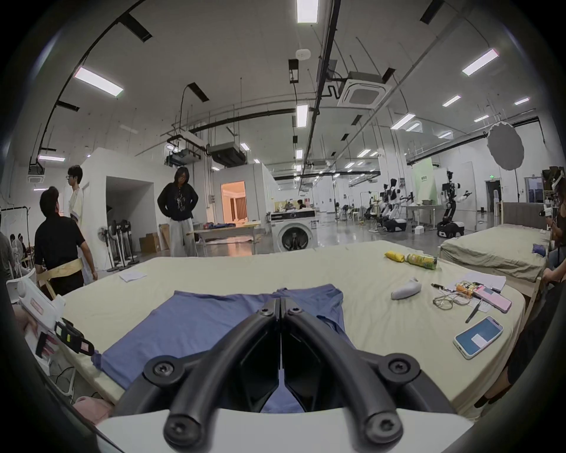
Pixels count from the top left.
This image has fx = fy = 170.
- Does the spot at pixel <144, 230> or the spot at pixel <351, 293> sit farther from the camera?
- The spot at pixel <144, 230>.
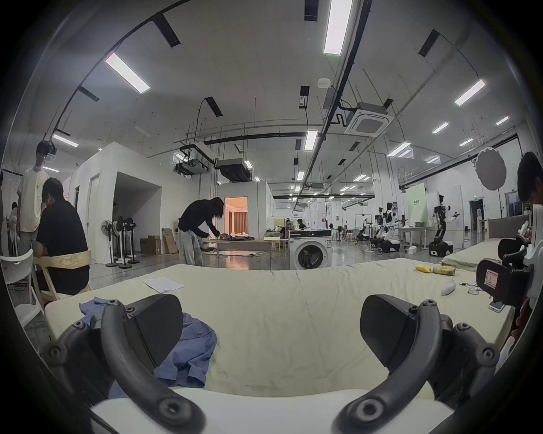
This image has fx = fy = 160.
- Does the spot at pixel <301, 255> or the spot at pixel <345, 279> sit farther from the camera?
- The spot at pixel <301, 255>.
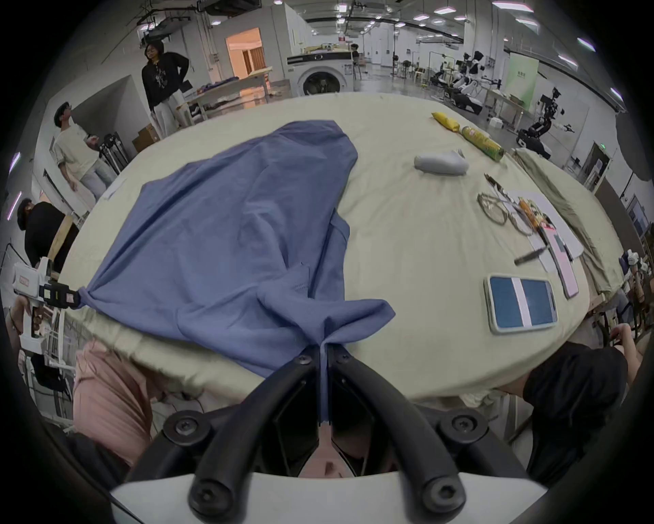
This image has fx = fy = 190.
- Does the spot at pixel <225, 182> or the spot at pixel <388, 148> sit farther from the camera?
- The spot at pixel <388, 148>.
